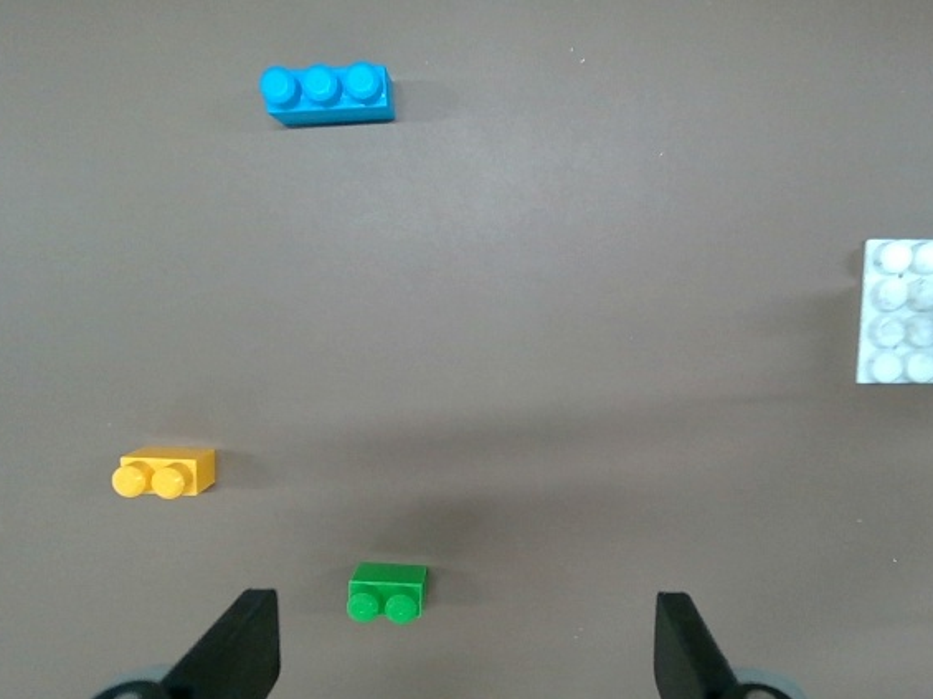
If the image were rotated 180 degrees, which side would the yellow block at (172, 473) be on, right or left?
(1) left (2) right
2

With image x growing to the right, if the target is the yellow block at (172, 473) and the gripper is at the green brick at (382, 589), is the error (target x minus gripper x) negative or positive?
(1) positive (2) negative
2

